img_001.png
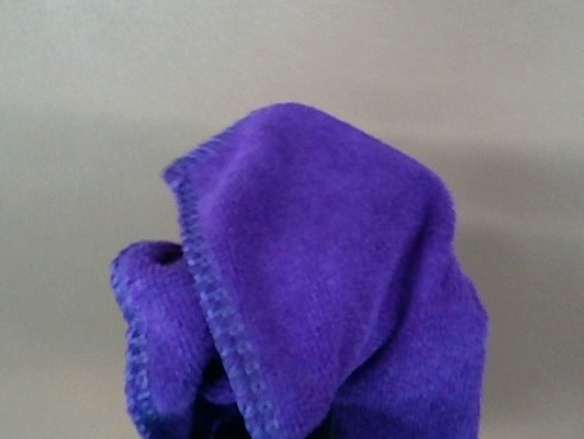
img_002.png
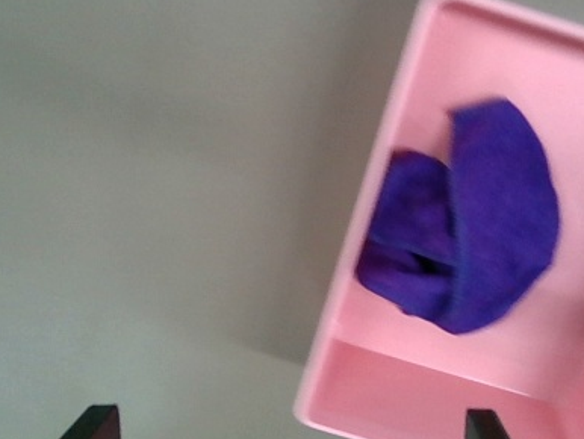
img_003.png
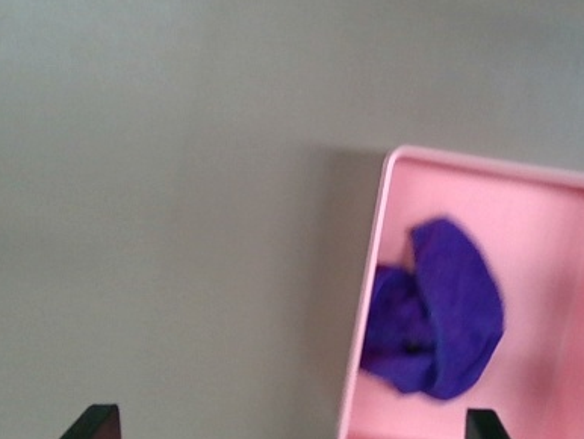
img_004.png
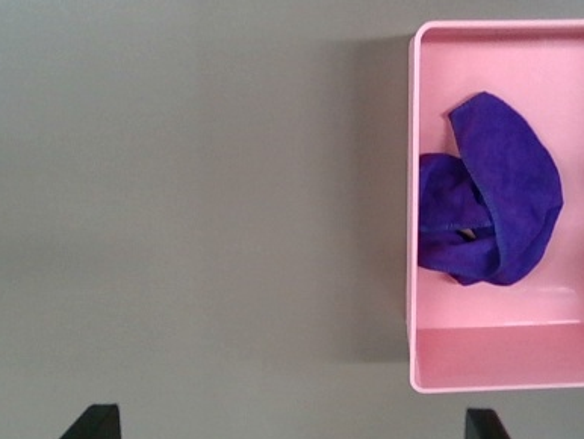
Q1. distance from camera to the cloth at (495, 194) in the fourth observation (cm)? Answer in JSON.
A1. {"result_cm": 51.2}

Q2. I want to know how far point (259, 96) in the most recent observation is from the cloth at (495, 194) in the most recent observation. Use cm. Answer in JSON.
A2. {"result_cm": 23.5}

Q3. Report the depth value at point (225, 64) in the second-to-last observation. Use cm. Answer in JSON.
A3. {"result_cm": 55.9}

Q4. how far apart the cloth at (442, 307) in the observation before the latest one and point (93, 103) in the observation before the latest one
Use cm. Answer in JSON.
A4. {"result_cm": 38.3}

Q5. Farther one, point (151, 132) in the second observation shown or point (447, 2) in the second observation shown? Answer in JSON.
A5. {"result": "point (151, 132) in the second observation shown"}

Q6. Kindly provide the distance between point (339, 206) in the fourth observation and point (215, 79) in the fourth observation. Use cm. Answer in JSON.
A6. {"result_cm": 17.0}

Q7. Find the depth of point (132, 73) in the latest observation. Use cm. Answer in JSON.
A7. {"result_cm": 55.0}

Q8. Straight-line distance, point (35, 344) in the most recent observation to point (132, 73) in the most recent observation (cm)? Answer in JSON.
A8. {"result_cm": 31.1}

